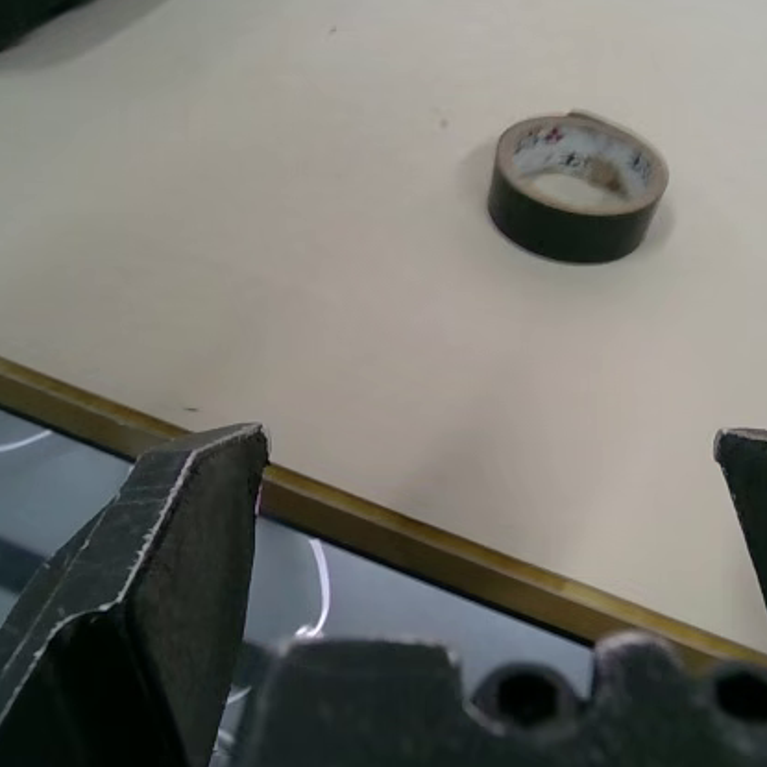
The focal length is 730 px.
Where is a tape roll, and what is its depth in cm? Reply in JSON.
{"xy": [592, 226], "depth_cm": 21.6}
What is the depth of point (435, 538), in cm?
17.3
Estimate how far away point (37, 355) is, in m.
0.193
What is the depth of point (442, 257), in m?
0.225
